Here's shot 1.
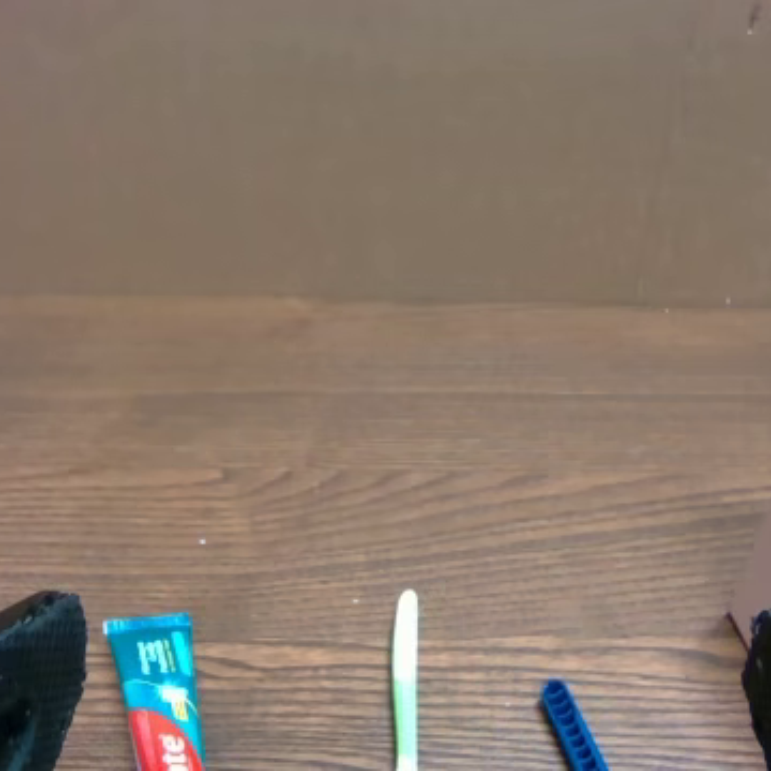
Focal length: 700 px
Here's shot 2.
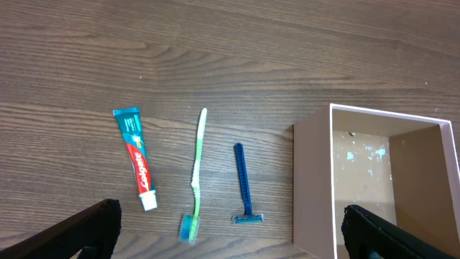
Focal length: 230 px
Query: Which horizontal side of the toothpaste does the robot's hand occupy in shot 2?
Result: Right.
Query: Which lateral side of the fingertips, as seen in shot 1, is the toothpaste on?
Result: Left.
